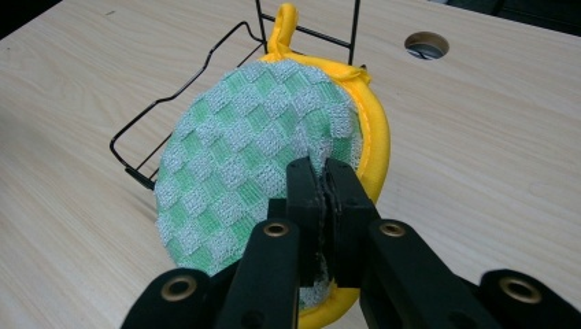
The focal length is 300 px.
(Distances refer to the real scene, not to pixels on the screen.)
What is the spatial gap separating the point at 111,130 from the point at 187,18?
7.88 inches

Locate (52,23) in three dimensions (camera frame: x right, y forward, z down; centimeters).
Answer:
(-36.6, 45.6, -21.6)

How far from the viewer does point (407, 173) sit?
266 mm

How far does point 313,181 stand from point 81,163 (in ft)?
1.045

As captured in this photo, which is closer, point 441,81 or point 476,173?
point 476,173

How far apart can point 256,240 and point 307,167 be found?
37 mm

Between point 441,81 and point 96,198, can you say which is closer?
point 96,198

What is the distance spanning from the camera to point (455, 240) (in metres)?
0.233

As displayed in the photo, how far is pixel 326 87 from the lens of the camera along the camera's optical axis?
0.111 m

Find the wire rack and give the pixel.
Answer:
(171, 98)

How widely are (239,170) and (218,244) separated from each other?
3.0 centimetres

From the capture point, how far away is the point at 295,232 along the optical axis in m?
0.070

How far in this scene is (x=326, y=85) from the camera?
4.40 inches

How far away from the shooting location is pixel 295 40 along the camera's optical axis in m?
0.371

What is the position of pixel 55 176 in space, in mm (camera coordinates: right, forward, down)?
(-246, 309, 13)

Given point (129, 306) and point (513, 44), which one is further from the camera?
point (513, 44)

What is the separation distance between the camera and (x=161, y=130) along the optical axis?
32.1 cm

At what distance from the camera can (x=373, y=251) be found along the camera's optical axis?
0.221ft
